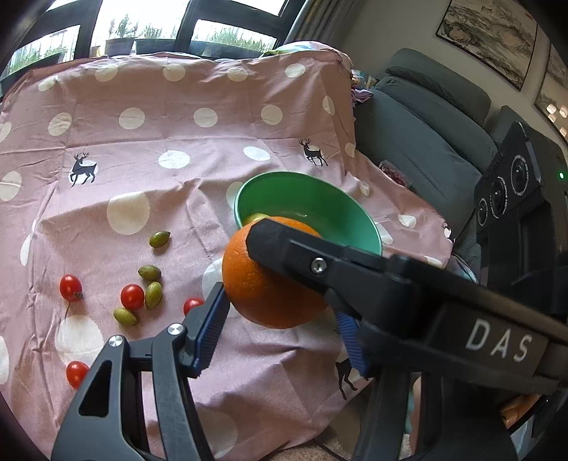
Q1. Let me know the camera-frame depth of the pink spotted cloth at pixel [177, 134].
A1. Approximately 434 millimeters.

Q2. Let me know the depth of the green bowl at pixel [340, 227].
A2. Approximately 359 millimeters.

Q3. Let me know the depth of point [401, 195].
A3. Approximately 621 millimeters.

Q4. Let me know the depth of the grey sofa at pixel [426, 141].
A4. Approximately 645 millimeters.

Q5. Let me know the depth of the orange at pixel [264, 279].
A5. Approximately 89 millimeters.

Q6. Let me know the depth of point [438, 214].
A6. Approximately 590 millimeters.

